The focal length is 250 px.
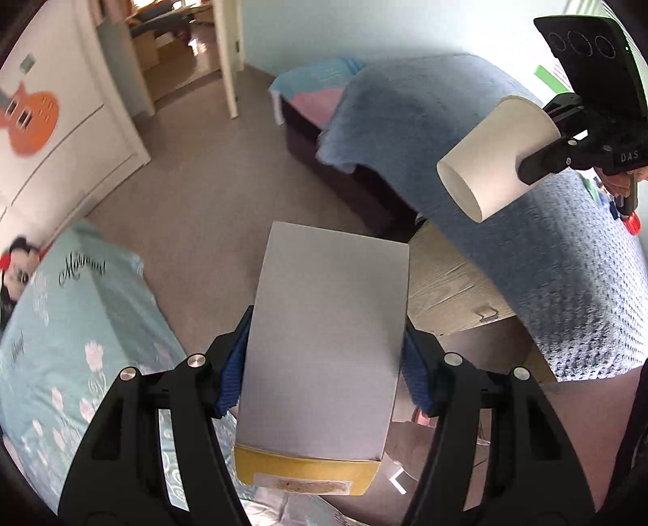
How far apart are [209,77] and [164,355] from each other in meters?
2.070

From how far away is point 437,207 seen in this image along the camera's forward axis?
368 mm

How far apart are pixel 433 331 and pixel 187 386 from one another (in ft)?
3.150

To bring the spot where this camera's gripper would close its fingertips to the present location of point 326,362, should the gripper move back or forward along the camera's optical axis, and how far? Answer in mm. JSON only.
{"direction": "back", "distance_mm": 45}

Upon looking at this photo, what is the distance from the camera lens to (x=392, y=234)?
100.9cm

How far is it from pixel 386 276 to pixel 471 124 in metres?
0.332

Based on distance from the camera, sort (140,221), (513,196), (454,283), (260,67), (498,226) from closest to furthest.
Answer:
(513,196) < (498,226) < (454,283) < (140,221) < (260,67)

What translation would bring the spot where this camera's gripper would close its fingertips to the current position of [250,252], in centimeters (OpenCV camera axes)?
(-30.0, -3.9, 84.2)

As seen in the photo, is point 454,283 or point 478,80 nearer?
point 478,80

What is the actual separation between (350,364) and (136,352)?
0.624 metres

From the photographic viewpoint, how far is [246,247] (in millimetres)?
977

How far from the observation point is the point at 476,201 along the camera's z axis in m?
0.132

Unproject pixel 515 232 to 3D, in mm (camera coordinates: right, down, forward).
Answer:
(263, -28, 273)

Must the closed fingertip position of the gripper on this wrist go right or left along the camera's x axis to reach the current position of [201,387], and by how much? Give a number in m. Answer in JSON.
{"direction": "left", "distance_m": 0.040}

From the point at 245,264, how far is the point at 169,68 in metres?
2.451

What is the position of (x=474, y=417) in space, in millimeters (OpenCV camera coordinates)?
(40, 44, 47)

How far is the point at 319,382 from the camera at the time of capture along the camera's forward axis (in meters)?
0.083

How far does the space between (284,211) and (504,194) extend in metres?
0.989

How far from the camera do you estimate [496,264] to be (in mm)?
331

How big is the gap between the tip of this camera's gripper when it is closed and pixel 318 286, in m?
0.042

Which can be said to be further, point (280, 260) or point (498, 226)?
point (498, 226)

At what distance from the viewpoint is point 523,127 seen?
10.9 cm

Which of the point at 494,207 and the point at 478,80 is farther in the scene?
the point at 478,80

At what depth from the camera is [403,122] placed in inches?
12.32

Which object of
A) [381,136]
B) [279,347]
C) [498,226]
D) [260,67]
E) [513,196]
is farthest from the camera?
[260,67]

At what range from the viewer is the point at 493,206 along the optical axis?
0.133m

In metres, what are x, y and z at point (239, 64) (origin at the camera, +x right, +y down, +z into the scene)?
(-0.716, -1.571, 1.545)
